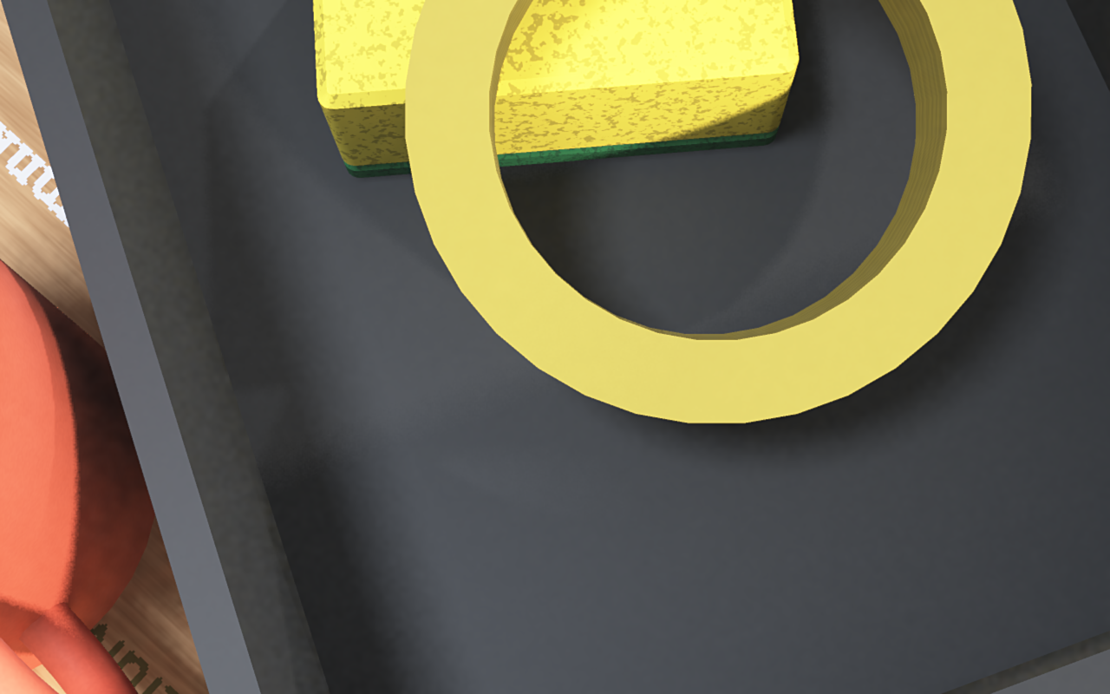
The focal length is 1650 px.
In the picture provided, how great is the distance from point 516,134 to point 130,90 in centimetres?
7.8

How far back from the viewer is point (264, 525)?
0.300 meters

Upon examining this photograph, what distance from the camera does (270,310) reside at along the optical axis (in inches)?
12.88

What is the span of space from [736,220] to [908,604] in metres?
0.082

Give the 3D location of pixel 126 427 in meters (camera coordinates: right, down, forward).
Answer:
(-0.079, 0.015, 0.302)

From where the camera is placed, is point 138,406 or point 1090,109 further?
point 1090,109

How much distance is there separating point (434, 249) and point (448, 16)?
67 mm

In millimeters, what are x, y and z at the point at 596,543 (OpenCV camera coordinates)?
(8, 37, 315)

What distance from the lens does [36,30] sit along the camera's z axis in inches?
10.41

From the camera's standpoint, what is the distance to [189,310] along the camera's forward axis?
0.302 metres

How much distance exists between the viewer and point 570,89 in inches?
11.71

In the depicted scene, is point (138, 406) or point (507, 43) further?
point (507, 43)

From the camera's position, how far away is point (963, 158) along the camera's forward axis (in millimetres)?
273

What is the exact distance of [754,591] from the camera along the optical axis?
1.023ft

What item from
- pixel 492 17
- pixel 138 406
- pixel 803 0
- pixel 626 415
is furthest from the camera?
pixel 803 0

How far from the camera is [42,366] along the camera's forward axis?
0.256 metres

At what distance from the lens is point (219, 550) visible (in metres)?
0.246

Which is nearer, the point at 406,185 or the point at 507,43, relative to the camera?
the point at 507,43

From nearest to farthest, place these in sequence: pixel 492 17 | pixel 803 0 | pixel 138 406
pixel 138 406 → pixel 492 17 → pixel 803 0

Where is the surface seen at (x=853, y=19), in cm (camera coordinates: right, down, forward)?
(6.2, -6.7, 34.0)

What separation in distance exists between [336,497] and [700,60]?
108mm

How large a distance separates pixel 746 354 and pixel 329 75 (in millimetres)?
91

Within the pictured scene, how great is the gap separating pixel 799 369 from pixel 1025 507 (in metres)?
0.068
